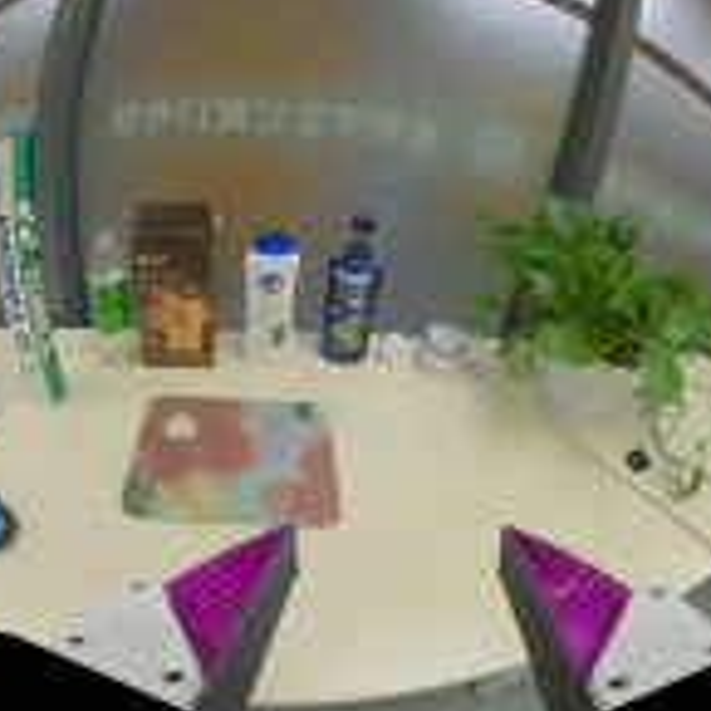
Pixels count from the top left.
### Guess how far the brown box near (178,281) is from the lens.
around 55.7 cm

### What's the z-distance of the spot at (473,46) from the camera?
around 59.5 cm

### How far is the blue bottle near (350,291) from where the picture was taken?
around 63.2 cm

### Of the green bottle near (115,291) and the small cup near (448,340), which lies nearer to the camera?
the green bottle

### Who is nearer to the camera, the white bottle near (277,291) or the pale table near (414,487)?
the pale table

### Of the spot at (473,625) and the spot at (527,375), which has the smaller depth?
the spot at (473,625)

